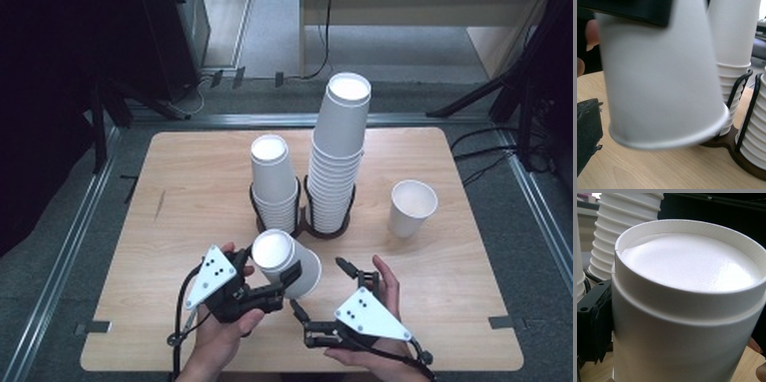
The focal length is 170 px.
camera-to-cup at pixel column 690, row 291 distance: 5.2 centimeters
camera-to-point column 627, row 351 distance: 7.5 centimeters
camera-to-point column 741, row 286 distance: 6.8 centimeters
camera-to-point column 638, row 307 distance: 6.0 centimeters
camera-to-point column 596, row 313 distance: 7.1 centimeters
